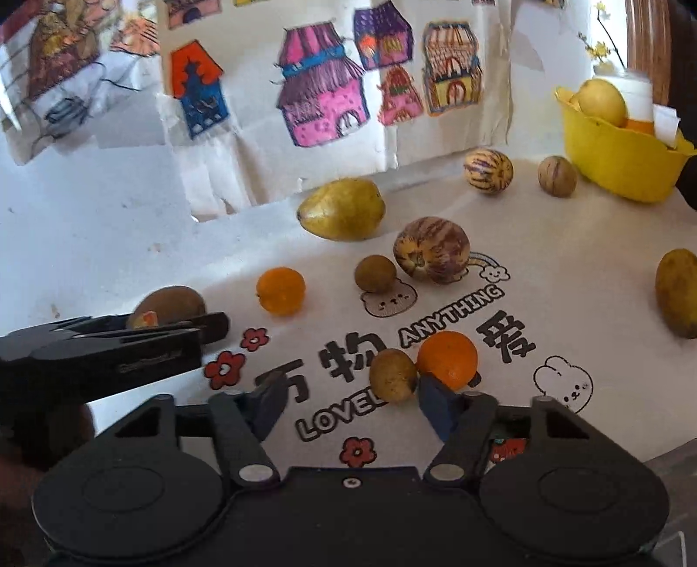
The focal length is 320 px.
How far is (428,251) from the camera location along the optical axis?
0.678 ft

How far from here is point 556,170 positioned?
0.924ft

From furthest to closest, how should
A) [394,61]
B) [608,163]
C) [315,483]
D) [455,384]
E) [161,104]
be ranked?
[608,163]
[394,61]
[161,104]
[455,384]
[315,483]

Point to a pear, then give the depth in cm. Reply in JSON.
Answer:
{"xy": [342, 209], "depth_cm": 24.9}

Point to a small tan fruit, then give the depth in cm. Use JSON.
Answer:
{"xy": [392, 374], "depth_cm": 16.2}

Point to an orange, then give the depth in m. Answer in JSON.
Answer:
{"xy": [447, 358], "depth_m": 0.165}

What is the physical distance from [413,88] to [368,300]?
0.205 metres

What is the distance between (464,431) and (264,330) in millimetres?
178

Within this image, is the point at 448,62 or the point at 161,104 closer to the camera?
the point at 161,104

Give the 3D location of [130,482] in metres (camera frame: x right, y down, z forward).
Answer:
(-0.042, 0.034, 0.044)

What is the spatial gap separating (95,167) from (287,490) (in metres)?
0.286

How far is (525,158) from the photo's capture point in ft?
1.192

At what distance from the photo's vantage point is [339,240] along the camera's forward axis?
0.284 m

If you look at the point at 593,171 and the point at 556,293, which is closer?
the point at 556,293

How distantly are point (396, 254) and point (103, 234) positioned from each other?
0.852ft

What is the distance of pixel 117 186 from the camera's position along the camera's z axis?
213 mm

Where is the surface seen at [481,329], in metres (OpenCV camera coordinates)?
(0.084, 0.018, 0.200)

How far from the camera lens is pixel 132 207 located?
0.760ft

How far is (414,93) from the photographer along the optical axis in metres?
0.260

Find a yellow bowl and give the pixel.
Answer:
(618, 157)

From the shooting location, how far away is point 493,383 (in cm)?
17.3
